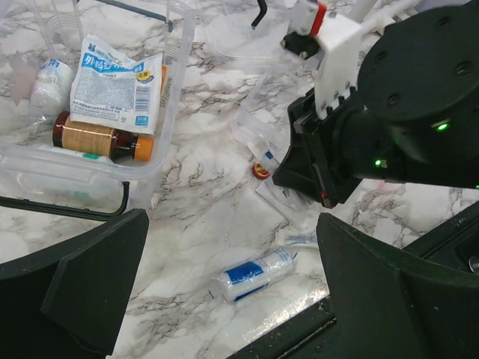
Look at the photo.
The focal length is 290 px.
If we want the blue-and-white bandage roll and the white-and-blue packet @ 116,84 less likely to touch, which way should the white-and-blue packet @ 116,84 be nudged sideways in the picture, right or left?

Left.

In the camera view, does sliding the white bottle @ 51,82 toward the blue-and-white bandage roll mean moving it right or left?

Right.

Which edge of the brown bottle @ 101,139, right or left as the camera sees it, should a person grab to hold it at the end farthest from the gripper?

Left.

